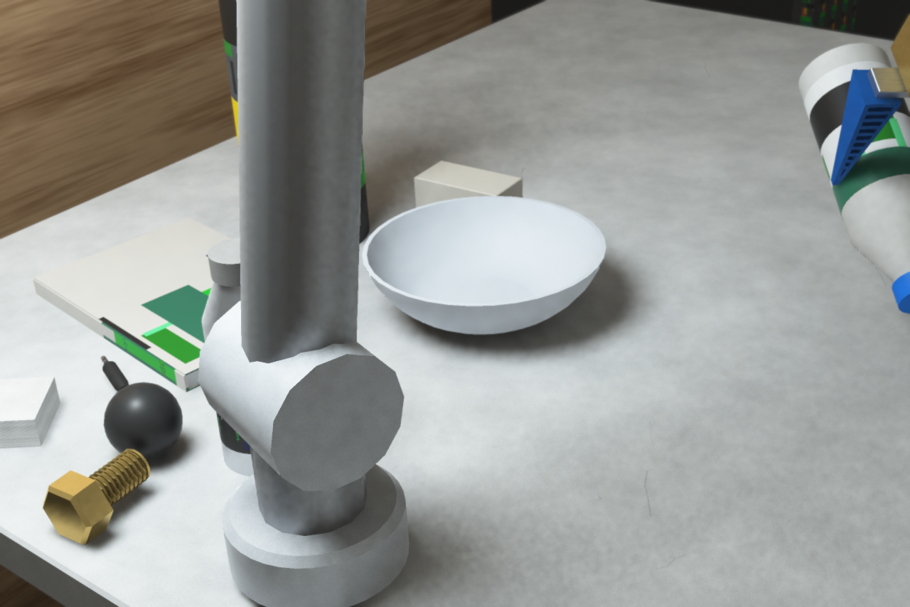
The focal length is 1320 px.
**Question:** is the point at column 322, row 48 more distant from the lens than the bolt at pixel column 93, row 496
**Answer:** no

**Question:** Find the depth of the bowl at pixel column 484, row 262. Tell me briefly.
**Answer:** 91.1 cm from the camera.

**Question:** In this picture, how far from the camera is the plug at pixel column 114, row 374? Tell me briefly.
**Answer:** Estimated at 80.3 cm.

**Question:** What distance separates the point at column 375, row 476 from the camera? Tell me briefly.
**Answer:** 65.6 cm, roughly.

